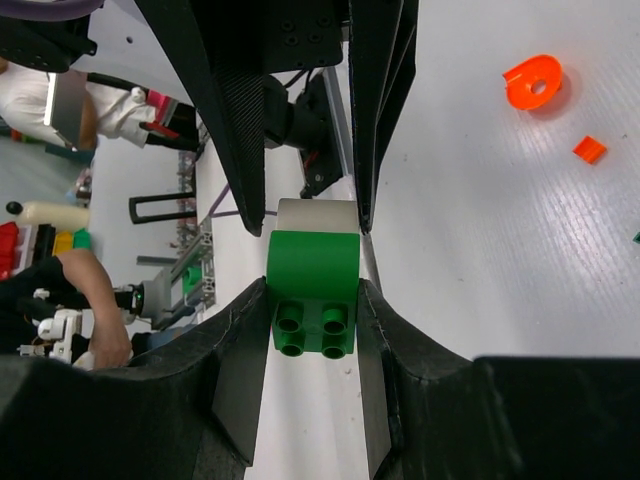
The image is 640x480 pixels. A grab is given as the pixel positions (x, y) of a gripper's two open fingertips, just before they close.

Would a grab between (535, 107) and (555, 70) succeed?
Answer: No

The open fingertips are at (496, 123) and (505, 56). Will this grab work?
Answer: No

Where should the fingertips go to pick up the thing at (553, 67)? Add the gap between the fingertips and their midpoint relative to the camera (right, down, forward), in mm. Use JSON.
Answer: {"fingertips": [[512, 120], [570, 51]], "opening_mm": 68, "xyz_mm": [187, -133, 344]}

